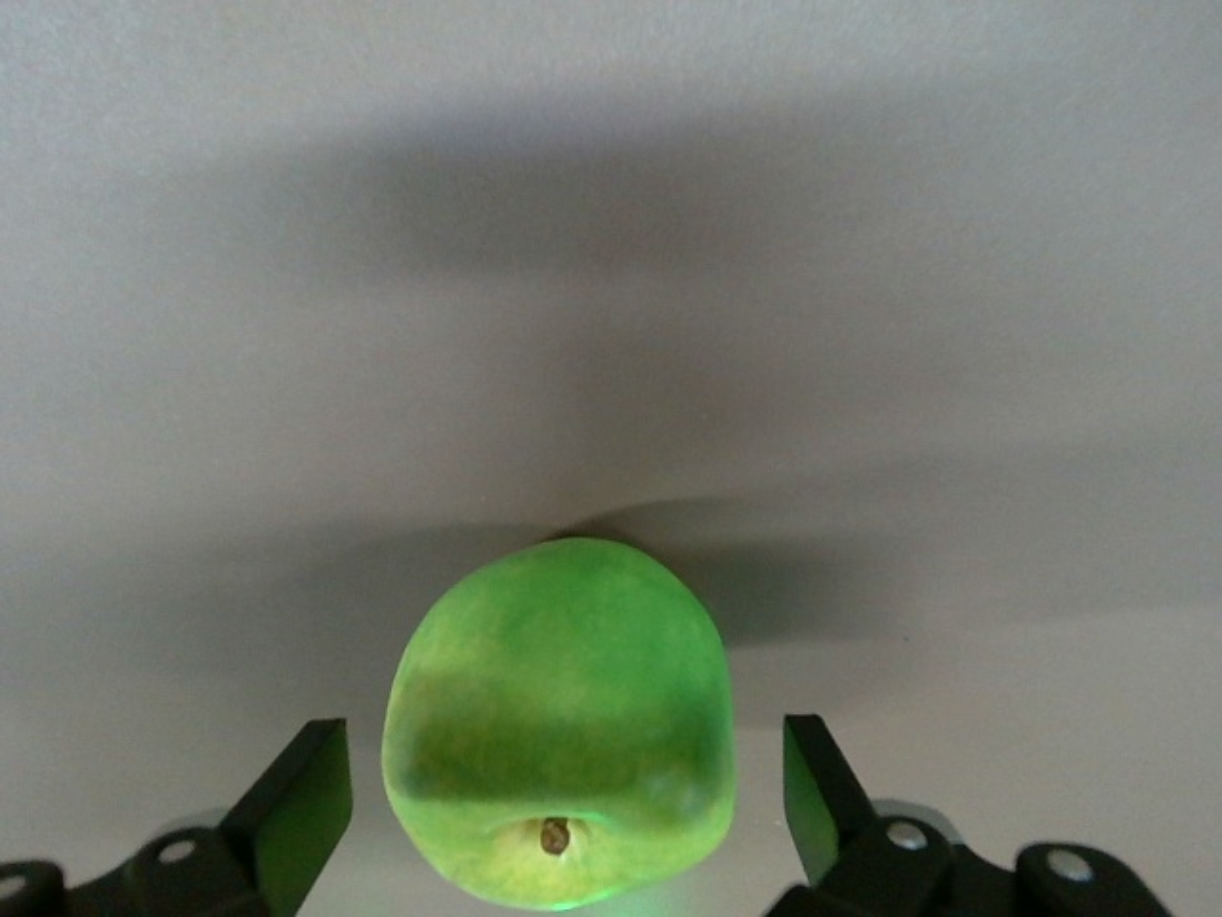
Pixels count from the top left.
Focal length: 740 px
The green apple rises 69 millimeters from the table.
